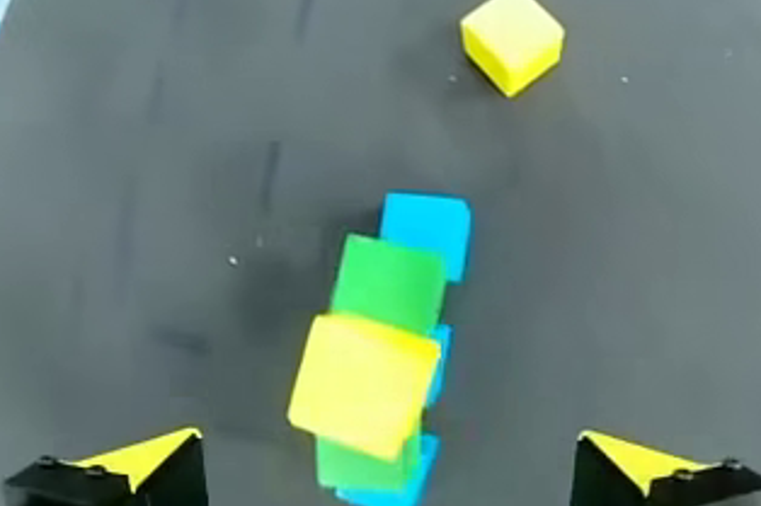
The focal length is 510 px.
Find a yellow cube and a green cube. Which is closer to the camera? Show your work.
Yellow cube: at (512, 35), depth ≈ 18.4 cm
Green cube: at (388, 284), depth ≈ 15.7 cm
Depths: 15.7 < 18.4
Closer to the camera: green cube
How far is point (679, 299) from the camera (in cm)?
19.0
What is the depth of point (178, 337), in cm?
23.9
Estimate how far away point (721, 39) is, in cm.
19.1
